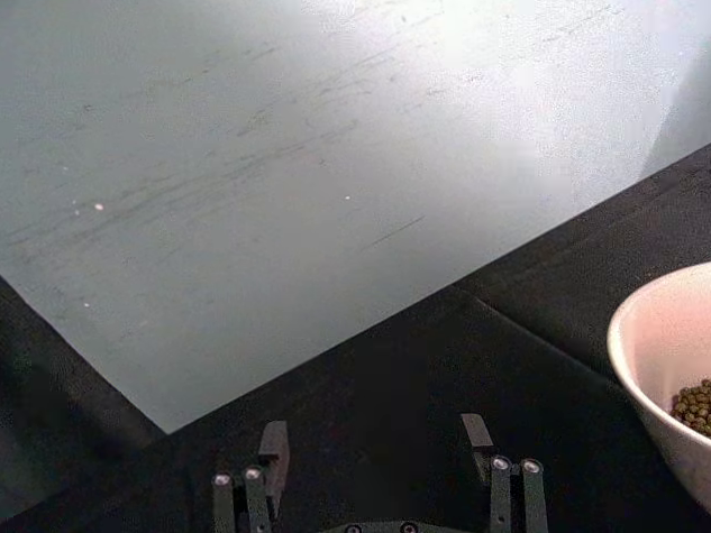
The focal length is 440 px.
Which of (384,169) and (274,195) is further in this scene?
(384,169)

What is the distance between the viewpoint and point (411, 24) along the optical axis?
64.5 centimetres

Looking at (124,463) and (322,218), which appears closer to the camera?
(124,463)

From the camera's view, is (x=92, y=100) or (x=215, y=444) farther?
(x=92, y=100)

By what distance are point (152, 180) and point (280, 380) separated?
0.359 metres

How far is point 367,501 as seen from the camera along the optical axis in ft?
0.916

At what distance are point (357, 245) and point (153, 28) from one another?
41.2 cm

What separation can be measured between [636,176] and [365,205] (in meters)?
0.589

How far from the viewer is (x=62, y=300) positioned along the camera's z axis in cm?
61.2

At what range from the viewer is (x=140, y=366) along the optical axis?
67.8 centimetres

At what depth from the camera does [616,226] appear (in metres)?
0.430

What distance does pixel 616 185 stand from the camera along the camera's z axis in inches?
34.61

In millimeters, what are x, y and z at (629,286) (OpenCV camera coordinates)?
(221, 16, 354)

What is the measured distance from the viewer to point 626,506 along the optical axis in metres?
0.221

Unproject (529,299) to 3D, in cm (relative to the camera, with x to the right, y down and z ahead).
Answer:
(15.1, 2.8, 38.2)

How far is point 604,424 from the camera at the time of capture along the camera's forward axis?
0.862 feet

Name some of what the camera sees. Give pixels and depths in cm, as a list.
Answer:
- bowl [659, 356]: 23.6 cm

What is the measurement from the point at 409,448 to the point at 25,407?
1.610 ft
